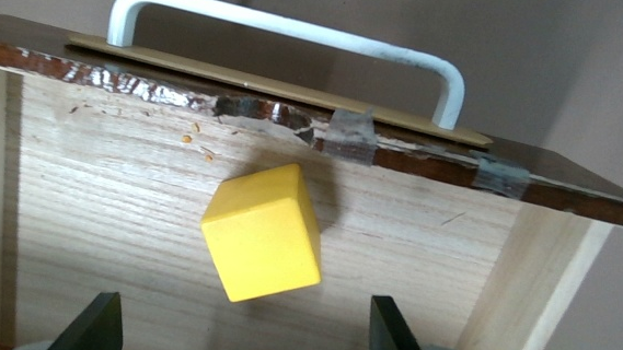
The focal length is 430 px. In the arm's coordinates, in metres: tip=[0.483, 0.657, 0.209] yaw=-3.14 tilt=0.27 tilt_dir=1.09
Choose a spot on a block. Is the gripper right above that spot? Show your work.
Block: pixel (258, 221)
Spot straight below the gripper: (265, 244)
Gap right in the picture ≈ -0.003 m
Gap up in the picture ≈ 0.013 m
Picture right, in the arm's axes = (cos(yaw), sin(yaw)) = (cos(-3.14), sin(-3.14)) = (-1.000, -0.002)
Picture up, in the arm's axes = (-sin(yaw), cos(yaw)) = (0.002, -1.000)
Move = gap right × picture right + gap up × picture up = -0.003 × (-1.000, -0.002) + 0.013 × (0.002, -1.000) = (0.003, -0.013) m
Target = tip + move = (0.483, 0.657) + (0.003, -0.013) = (0.486, 0.644) m
Length of the move = √(0.003² + (-0.013)²) = 0.013 m
Lined up (within 0.02 m)? 0.013 < 0.02, so yes
